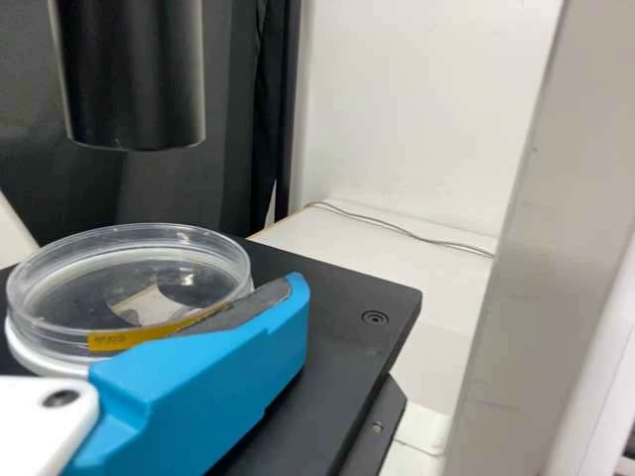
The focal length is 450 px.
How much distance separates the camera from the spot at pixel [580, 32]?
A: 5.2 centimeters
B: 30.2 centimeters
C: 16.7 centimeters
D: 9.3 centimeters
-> D
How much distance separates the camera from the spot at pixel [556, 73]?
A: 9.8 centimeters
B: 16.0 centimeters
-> A
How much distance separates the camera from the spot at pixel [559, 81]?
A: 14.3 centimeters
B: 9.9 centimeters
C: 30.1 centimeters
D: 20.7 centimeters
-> B
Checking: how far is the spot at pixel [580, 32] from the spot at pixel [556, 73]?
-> 0.9 centimeters
